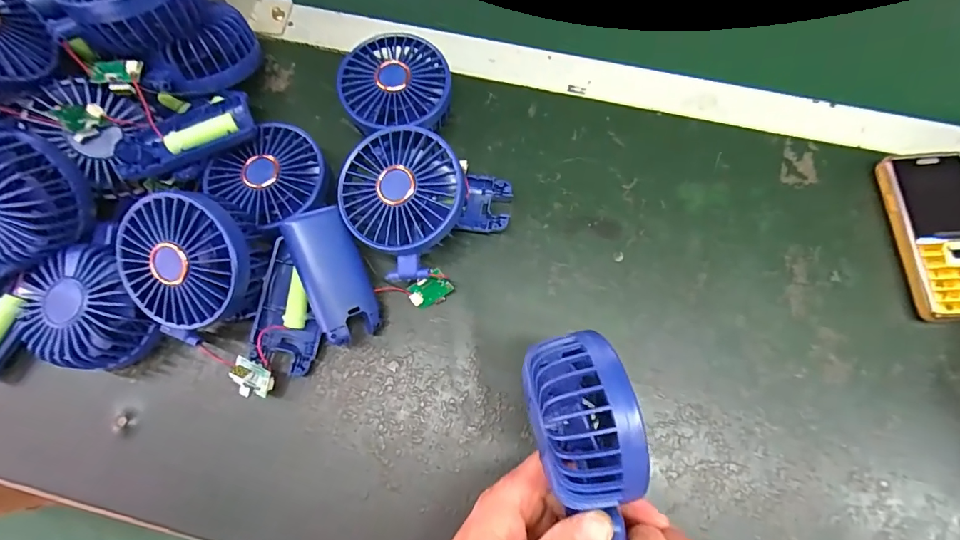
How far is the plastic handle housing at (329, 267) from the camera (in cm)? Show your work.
Opposite edges: (297, 214), (348, 343)
Actual size ≈ 9.7 cm
Size in pixels = √((348 − 297)² + (343 − 214)²) = 139 px
Focal length ≈ 450 px
Distance from the camera = focal length × actual size ÷ size in pixels = 450 × 9.7 ÷ 139 = 31.4 cm
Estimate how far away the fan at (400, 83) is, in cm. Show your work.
Opposite edges: (336, 83), (451, 83)
Actual size ≈ 9.3 cm
Size in pixels = 451 − 336 = 115 px
Distance from the camera = focal length × actual size ÷ size in pixels = 450 × 9.3 ÷ 115 = 36.4 cm
